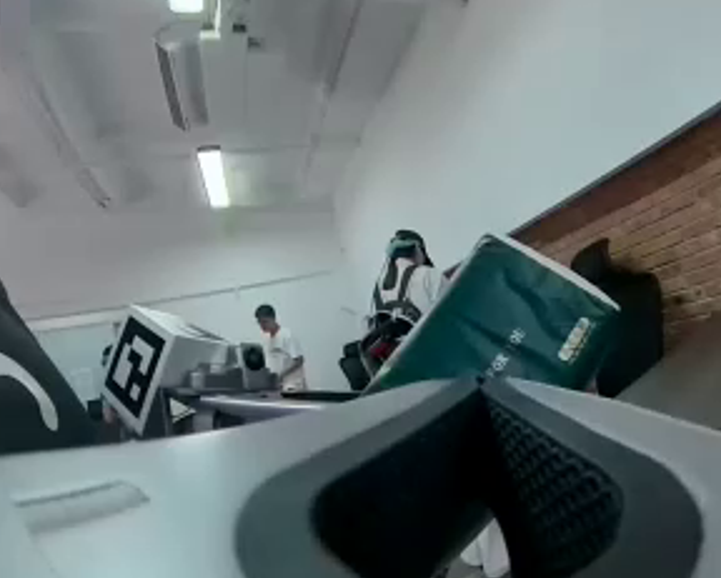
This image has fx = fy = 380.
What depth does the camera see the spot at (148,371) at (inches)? Depth: 9.1 inches.
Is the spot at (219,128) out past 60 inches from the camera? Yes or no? Yes
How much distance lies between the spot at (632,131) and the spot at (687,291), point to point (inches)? They're about 26.0 inches apart.
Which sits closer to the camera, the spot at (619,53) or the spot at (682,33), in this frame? Closer: the spot at (682,33)
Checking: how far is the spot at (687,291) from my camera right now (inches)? Roughly 42.4 inches.
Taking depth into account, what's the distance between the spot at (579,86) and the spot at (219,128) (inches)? It comes to 93.7 inches.
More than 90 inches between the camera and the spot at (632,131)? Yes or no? No
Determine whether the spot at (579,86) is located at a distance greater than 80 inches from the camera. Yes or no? No
